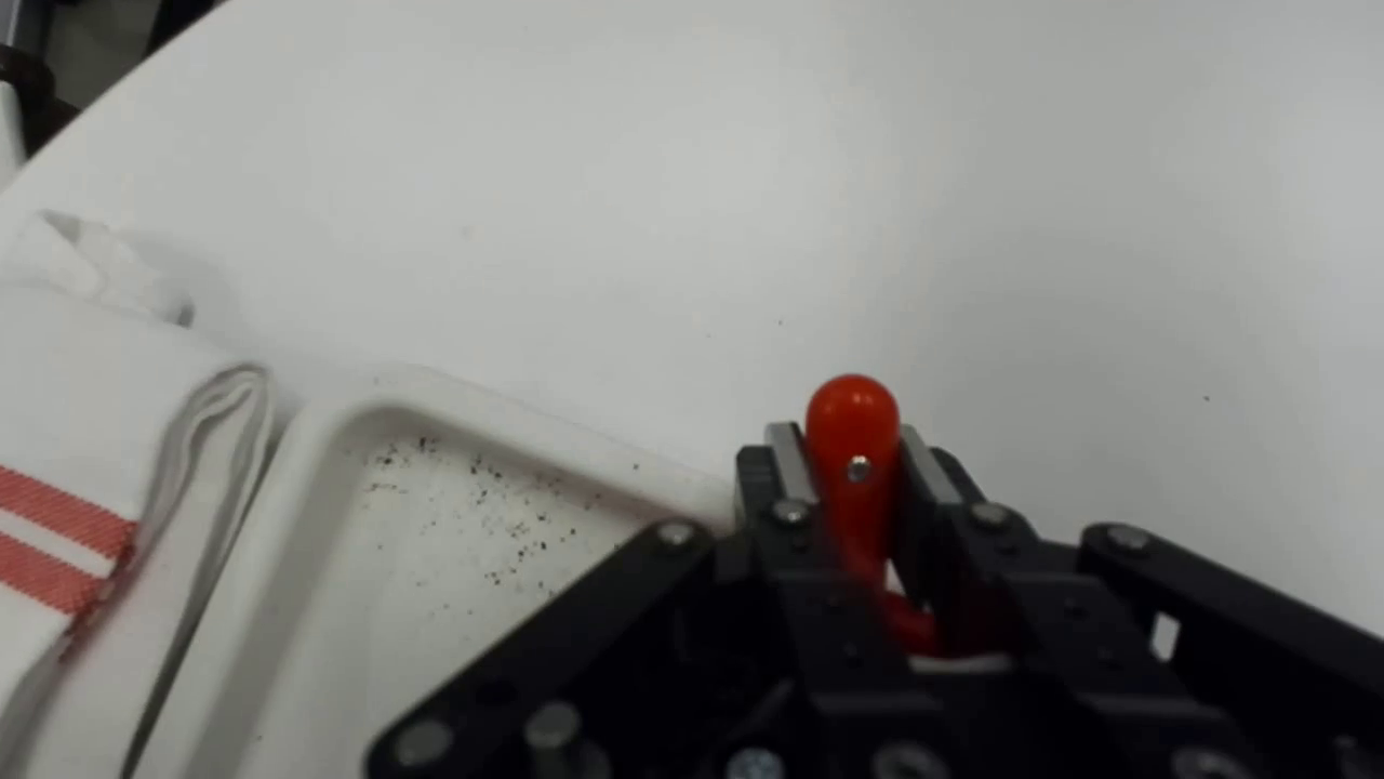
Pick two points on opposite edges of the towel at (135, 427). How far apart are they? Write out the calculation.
Actual span ≈ 13.9 cm
Edges: (135, 254), (135, 739)
Apparent span = 739 − 254 = 485 px
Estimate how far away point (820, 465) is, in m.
0.16
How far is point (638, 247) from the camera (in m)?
0.25
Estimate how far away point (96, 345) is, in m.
0.21
